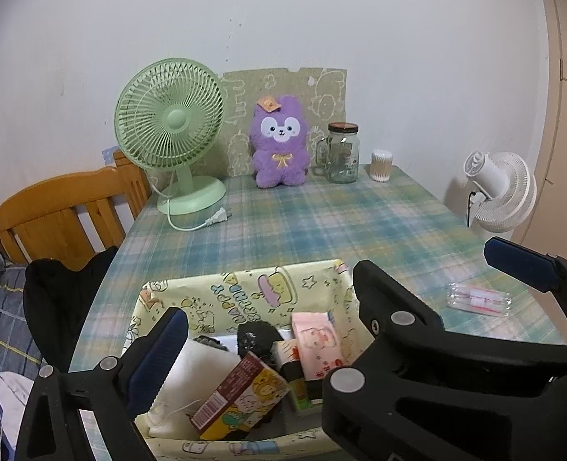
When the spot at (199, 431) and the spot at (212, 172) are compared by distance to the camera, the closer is the spot at (199, 431).
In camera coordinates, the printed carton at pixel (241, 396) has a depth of 14.5 cm.
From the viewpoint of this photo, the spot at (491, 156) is 66.8 cm away.
